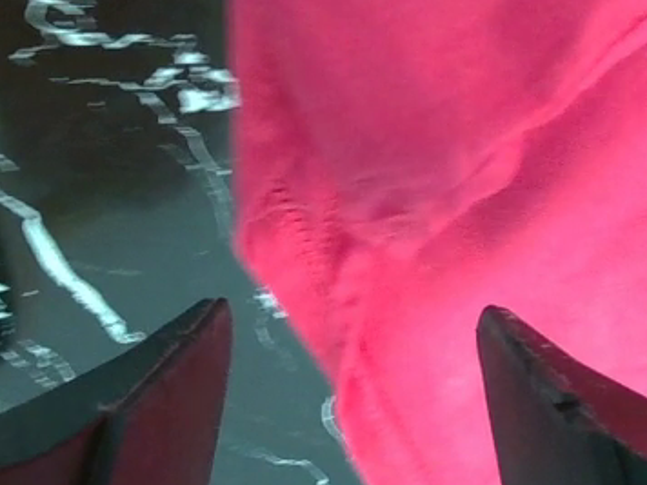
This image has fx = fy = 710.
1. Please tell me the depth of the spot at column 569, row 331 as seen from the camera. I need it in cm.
about 17.1 centimetres
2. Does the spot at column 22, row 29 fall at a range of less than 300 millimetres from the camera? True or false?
true
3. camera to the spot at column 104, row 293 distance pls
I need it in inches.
about 8.7 inches
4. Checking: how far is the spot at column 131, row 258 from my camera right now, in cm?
about 20.9 centimetres
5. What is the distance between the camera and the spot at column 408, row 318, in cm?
about 18.5 centimetres
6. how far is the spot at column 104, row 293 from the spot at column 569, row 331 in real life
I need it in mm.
about 137 millimetres
